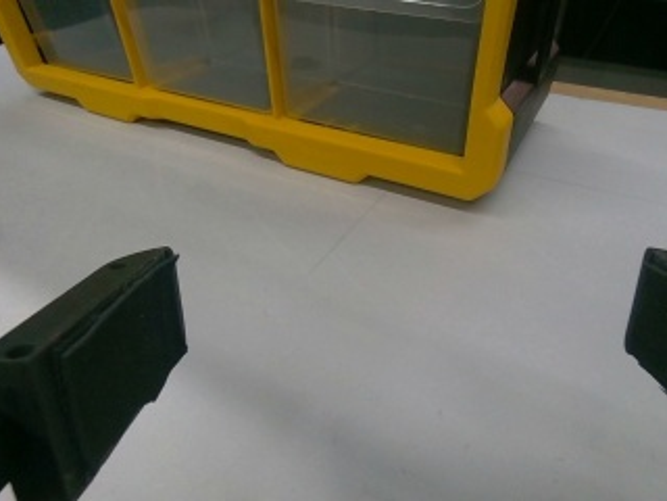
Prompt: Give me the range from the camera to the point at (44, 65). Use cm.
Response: 37.6 centimetres.

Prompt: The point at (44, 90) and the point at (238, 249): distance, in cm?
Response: 30.2 centimetres.

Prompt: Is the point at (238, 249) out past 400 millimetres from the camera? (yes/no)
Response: No.

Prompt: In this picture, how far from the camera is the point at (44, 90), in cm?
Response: 40.2 centimetres.

